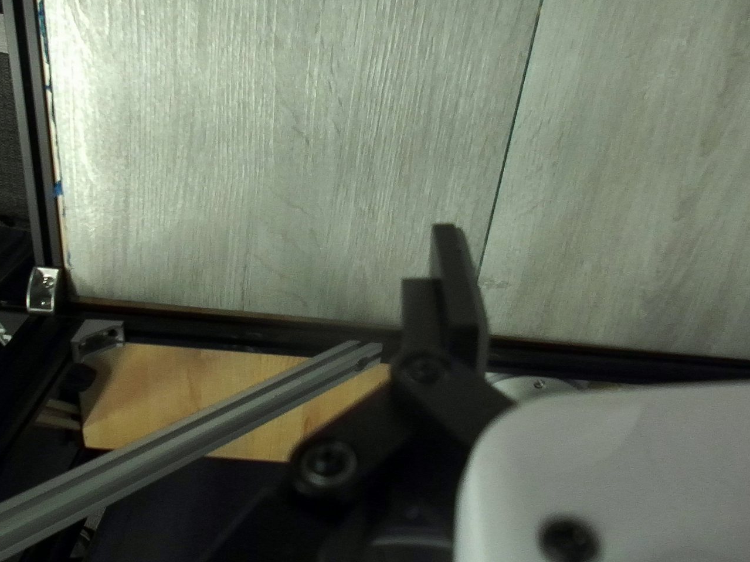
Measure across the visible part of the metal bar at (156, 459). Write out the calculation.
Real span ~ 2.5 cm
Endpoints: (146, 436), (164, 475)
Apparent span = sqrt((164 - 146)**2 + (475 - 436)**2) = 43 px
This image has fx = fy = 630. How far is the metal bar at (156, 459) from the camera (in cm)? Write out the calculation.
Distance = focal length * real span / apparent span = 630 * 2.5 / 43 = 36.6 cm
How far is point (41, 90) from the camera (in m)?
0.411
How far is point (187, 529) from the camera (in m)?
0.818
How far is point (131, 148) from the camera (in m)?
0.431
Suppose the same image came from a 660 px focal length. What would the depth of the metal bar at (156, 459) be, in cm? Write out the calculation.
Distance = focal length * real span / apparent span = 660 * 2.5 / 43 = 38.4 cm
